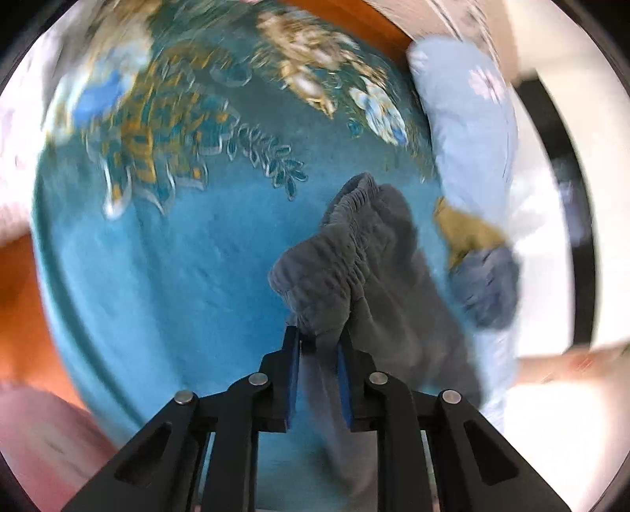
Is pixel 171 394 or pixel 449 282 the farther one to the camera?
pixel 449 282

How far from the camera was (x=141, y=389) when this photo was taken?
0.412 feet

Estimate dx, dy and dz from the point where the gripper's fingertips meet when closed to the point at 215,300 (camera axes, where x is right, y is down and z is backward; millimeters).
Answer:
(-74, -13, -44)

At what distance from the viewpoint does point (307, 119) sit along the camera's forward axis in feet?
0.887

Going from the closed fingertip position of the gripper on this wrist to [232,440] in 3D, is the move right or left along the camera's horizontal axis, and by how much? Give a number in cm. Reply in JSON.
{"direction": "left", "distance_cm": 2.1}

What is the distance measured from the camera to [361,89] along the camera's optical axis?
0.384 m

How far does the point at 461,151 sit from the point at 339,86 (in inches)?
16.00

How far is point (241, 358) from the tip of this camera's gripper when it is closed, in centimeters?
8.4

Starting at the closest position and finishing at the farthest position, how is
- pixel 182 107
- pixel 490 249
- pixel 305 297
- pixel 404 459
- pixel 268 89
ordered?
1. pixel 404 459
2. pixel 305 297
3. pixel 182 107
4. pixel 268 89
5. pixel 490 249

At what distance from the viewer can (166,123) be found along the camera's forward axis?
15.5cm

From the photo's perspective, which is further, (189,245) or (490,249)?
(490,249)

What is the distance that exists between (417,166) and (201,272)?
490mm

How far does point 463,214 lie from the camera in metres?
0.468

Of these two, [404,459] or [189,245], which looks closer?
[404,459]

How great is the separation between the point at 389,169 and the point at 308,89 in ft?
0.626

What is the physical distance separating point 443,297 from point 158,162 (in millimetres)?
505

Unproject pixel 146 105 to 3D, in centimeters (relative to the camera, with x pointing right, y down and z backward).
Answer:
(-15.0, -15.0, -14.1)

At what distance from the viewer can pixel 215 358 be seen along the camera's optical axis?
0.167 m

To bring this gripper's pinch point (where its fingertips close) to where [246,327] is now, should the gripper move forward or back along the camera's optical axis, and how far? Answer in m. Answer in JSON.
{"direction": "forward", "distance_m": 0.057}

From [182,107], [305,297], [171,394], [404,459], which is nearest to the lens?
[404,459]

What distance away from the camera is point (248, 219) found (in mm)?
202

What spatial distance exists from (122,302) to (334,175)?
0.262 metres

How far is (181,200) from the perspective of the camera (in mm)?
164

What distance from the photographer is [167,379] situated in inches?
5.51

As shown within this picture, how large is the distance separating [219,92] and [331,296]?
240 millimetres

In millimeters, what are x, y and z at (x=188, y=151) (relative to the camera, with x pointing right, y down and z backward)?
(-107, -103, -169)

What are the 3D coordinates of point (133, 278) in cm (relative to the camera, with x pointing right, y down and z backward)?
(-12.5, 0.5, -13.5)
